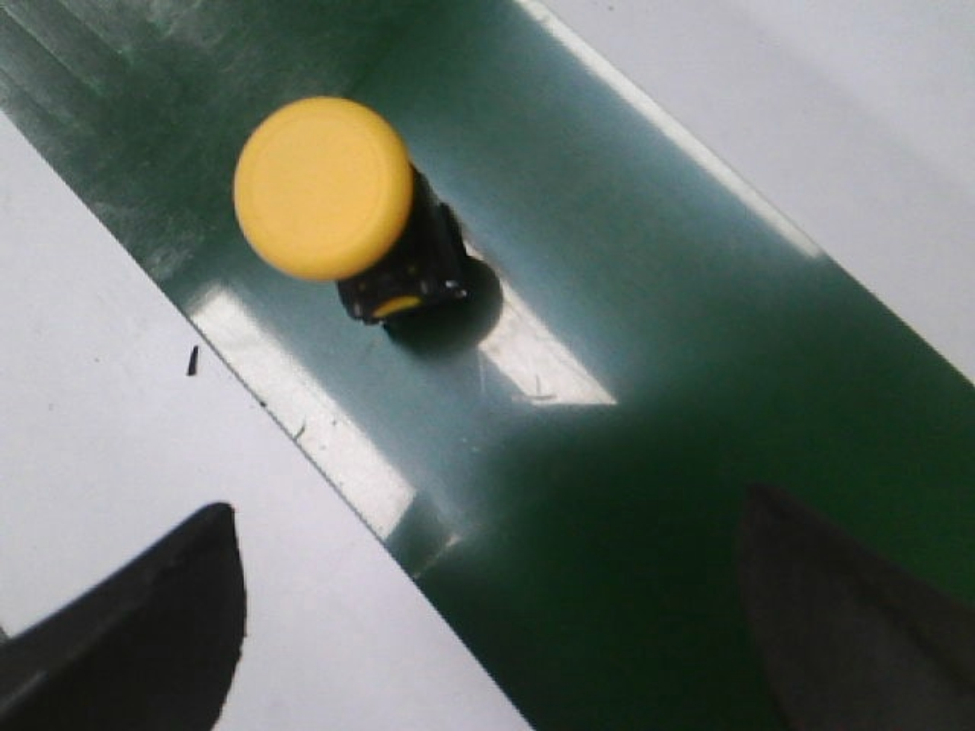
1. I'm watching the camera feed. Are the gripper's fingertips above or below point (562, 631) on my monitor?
Above
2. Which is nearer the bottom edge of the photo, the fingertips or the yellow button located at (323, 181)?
The fingertips
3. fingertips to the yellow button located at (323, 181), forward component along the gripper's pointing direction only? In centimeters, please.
4.7 centimeters
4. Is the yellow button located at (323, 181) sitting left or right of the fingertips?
Left
